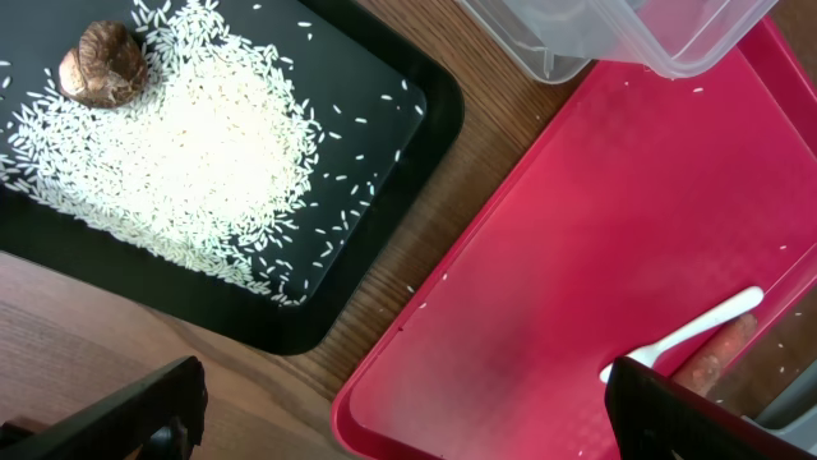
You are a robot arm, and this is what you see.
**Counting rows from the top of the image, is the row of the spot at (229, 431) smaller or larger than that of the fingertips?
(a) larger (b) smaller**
a

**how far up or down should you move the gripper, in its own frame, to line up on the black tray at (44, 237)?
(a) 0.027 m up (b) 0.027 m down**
b

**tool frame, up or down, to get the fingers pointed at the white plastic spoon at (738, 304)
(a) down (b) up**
a

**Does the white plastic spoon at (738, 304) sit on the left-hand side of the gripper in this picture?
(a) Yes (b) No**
b

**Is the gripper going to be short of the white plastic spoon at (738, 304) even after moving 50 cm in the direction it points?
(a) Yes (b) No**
b

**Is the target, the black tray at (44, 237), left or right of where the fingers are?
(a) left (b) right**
a

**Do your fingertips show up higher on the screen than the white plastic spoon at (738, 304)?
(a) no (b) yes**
a

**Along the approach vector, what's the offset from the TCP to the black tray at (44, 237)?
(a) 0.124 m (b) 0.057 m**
a

